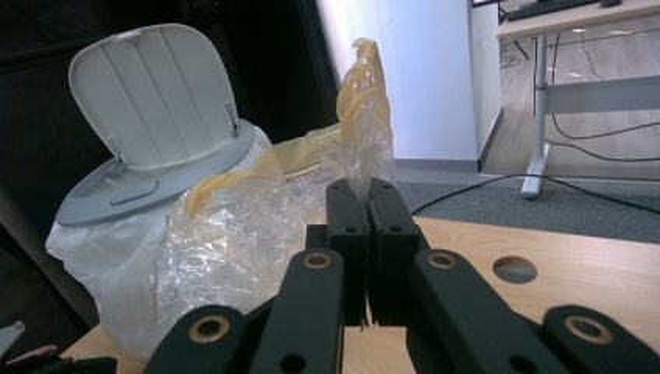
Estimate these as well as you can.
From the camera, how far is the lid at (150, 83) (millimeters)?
377 mm

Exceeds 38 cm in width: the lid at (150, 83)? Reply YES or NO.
NO

